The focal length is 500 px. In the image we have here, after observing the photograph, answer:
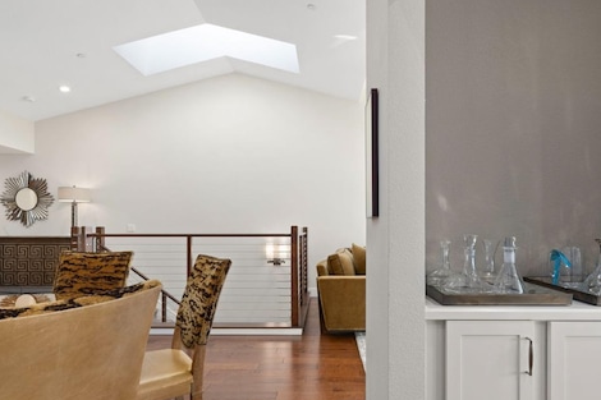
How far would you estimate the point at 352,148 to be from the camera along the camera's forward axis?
7801mm

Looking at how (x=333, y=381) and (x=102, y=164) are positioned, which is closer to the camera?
(x=333, y=381)

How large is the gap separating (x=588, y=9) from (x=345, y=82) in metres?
4.87

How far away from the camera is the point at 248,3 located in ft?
17.6

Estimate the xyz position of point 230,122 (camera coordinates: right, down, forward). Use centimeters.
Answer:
(-108, -121, 802)

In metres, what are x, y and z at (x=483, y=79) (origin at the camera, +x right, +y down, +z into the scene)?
(0.89, -0.58, 2.44)

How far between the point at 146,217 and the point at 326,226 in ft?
9.31

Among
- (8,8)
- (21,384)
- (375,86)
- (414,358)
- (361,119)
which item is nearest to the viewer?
(21,384)

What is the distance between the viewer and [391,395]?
1793mm

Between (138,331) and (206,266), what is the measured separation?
1399 mm

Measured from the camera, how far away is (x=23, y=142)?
7983 mm

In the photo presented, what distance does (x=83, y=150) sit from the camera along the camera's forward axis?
8.18 metres

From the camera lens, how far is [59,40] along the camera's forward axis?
588cm

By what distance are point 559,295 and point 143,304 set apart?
154 cm

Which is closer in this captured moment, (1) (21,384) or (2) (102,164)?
(1) (21,384)

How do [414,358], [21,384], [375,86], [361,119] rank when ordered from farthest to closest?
[361,119] → [375,86] → [414,358] → [21,384]

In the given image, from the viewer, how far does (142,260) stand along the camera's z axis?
26.3ft

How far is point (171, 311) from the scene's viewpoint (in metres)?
8.18

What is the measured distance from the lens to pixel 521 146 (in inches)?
95.1

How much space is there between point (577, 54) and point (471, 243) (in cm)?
114

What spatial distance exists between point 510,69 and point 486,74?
4.8 inches

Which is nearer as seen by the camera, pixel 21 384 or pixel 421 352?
pixel 21 384

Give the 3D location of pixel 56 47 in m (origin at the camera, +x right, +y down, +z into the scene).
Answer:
(-2.80, -1.74, 6.06)
